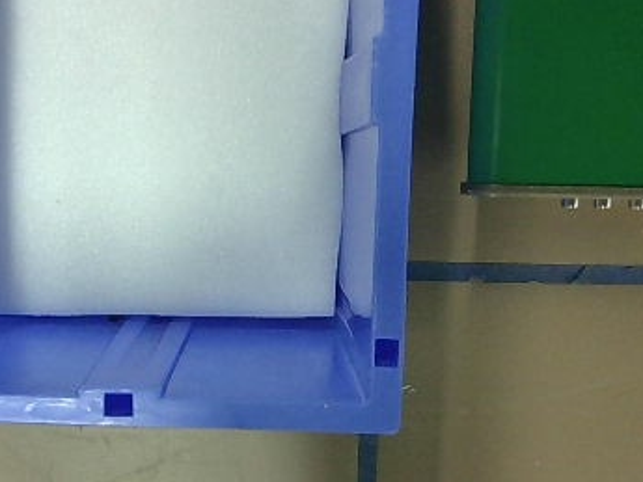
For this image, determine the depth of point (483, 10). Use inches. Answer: Looks like 13.8 in.
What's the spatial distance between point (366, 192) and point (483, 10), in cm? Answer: Just about 9.9 cm.
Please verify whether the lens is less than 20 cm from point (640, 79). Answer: Nope.
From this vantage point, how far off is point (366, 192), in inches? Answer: The camera is 12.1 in from point (366, 192).
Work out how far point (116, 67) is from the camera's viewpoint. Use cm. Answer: 37.0 cm.
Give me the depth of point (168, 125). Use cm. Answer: Looks like 37.3 cm.
